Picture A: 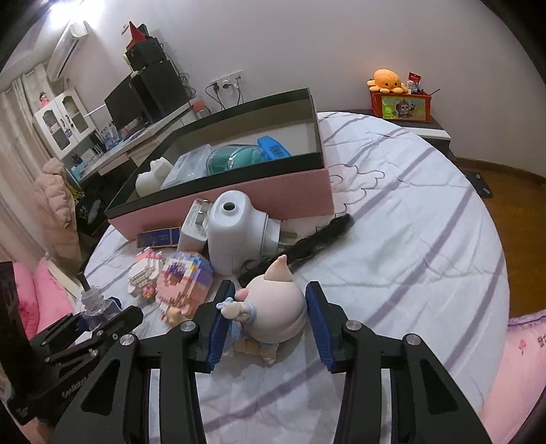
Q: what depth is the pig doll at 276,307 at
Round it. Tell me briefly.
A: Maybe 9 cm.
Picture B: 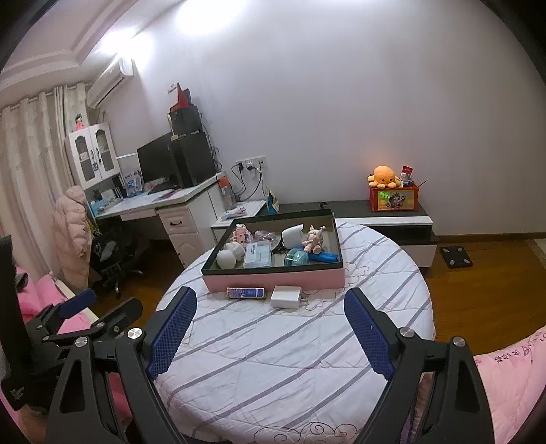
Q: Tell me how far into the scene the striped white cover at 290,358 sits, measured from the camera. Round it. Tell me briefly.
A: Somewhere near 26 cm.
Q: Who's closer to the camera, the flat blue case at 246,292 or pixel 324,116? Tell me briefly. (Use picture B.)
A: That's the flat blue case at 246,292.
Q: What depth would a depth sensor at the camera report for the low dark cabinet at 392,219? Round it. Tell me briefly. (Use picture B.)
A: That's 110 cm.
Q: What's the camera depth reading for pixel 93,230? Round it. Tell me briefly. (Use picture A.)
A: Looks like 144 cm.
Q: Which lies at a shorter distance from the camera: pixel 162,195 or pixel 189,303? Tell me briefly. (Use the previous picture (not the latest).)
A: I'd say pixel 189,303.
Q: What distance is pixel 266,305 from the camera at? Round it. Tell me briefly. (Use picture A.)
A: Looks like 9 cm.
